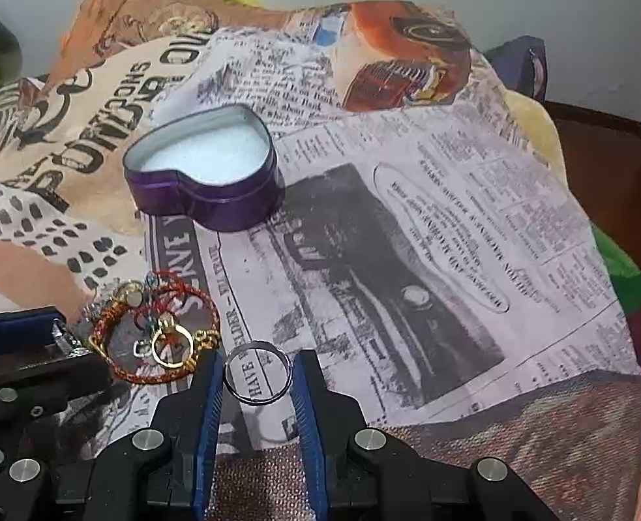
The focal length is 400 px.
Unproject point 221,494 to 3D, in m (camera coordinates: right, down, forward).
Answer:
(-0.031, 0.081, 0.120)

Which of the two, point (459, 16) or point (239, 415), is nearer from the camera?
point (239, 415)

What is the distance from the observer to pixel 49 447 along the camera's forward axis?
0.12 meters

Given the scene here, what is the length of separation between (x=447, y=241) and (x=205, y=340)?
5.52 inches

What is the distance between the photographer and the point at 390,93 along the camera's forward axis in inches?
13.96

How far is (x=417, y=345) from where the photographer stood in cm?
16.5

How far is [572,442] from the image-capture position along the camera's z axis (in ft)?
0.44

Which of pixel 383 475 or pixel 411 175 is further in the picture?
pixel 411 175

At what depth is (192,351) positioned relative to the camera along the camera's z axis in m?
0.17

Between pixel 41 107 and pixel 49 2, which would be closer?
pixel 41 107

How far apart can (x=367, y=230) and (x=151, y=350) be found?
13.1 centimetres

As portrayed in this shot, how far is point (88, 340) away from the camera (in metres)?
0.16

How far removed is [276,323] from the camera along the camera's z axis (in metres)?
0.18

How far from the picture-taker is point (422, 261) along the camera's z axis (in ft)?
0.70

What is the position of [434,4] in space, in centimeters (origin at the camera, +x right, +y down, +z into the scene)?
(25.5, -51.4, 68.3)

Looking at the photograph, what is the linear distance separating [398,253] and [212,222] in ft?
0.35

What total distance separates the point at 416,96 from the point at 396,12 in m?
0.41

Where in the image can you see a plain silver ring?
(257,373)
